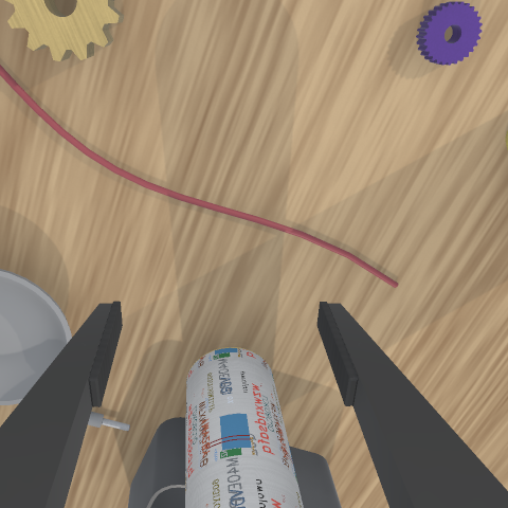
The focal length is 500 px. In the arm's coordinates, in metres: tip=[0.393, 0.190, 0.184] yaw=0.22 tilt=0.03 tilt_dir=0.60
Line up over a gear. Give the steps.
Gear: at (460, 35)
Spot straight below the gripper: (206, 180)
Error right in the picture ≈ 0.113 m
Error up in the picture ≈ 0.068 m
Picture right, in the arm's axes = (cos(yaw), sin(yaw)) = (cos(0.22), sin(0.22)) = (0.976, 0.218)
Picture up, in the arm's axes = (-sin(yaw), cos(yaw)) = (-0.218, 0.976)
Move = error right × picture right + error up × picture up = 0.113 × (0.976, 0.218) + 0.068 × (-0.218, 0.976) = (0.095, 0.091) m
New position = tip + move = (0.393, 0.190) + (0.095, 0.091) = (0.488, 0.281) m
Length of the move = √(0.095² + 0.091²) = 0.132 m
Lined up already (within 0.02 m)? 0.132 ≥ 0.02, so no
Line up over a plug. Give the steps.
Plug: at (102, 420)
Spot straight below the gripper: (206, 180)
Error right in the picture ≈ -0.065 m
Error up in the picture ≈ -0.153 m
Picture right, in the arm's axes = (cos(yaw), sin(yaw)) = (cos(0.22), sin(0.22)) = (0.976, 0.218)
Picture up, in the arm's axes = (-sin(yaw), cos(yaw)) = (-0.218, 0.976)
Move = error right × picture right + error up × picture up = -0.065 × (0.976, 0.218) + (-0.153) × (-0.218, 0.976) = (-0.030, -0.163) m
New position = tip + move = (0.393, 0.190) + (-0.030, -0.163) = (0.363, 0.027) m
Length of the move = √((-0.030)² + (-0.163)²) = 0.166 m
Lined up already (within 0.02 m)? 0.166 ≥ 0.02, so no
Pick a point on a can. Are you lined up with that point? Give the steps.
Can: at (236, 435)
Spot straight below the gripper: (206, 180)
Error right in the picture ≈ 0.012 m
Error up in the picture ≈ -0.100 m
Picture right, in the arm's axes = (cos(yaw), sin(yaw)) = (cos(0.22), sin(0.22)) = (0.976, 0.218)
Picture up, in the arm's axes = (-sin(yaw), cos(yaw)) = (-0.218, 0.976)
Move = error right × picture right + error up × picture up = 0.012 × (0.976, 0.218) + (-0.100) × (-0.218, 0.976) = (0.034, -0.095) m
New position = tip + move = (0.393, 0.190) + (0.034, -0.095) = (0.427, 0.095) m
Length of the move = √(0.034² + (-0.095)²) = 0.101 m
Lined up (within 0.02 m)? 0.101 ≥ 0.02, so no
